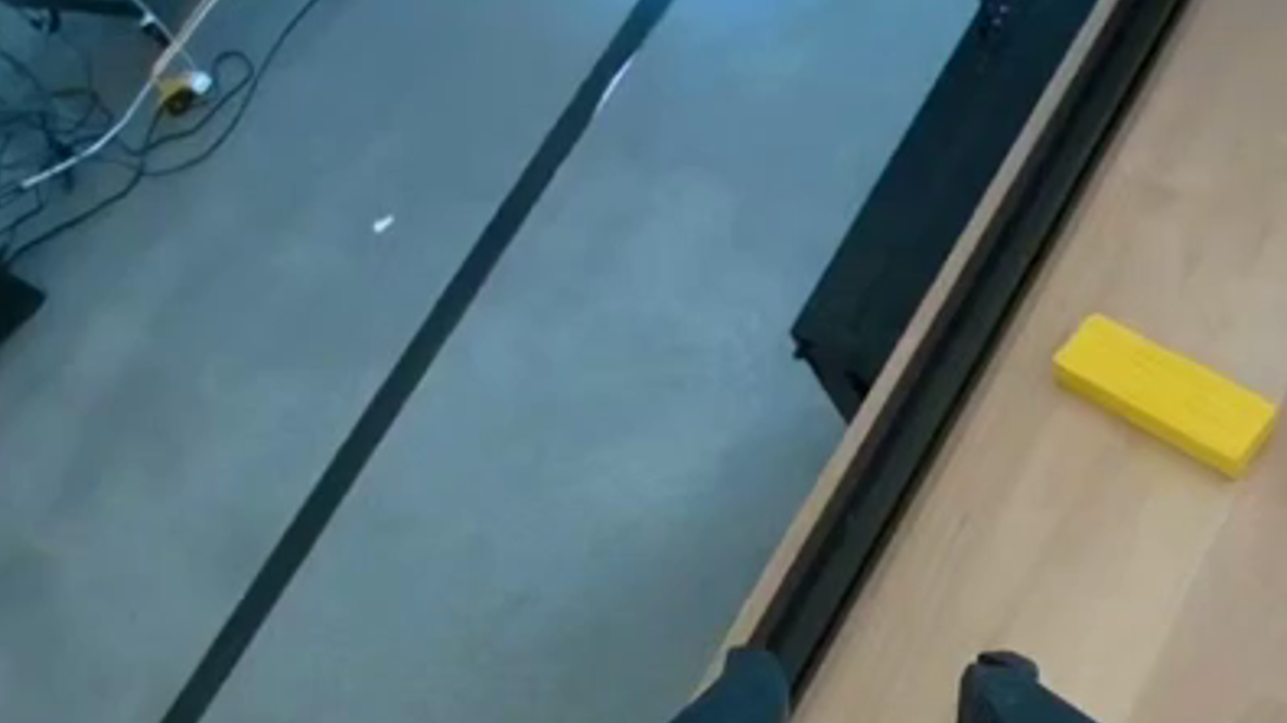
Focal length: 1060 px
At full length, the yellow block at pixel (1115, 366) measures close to 7.3 centimetres.
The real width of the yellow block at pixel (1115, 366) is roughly 2.8 centimetres.
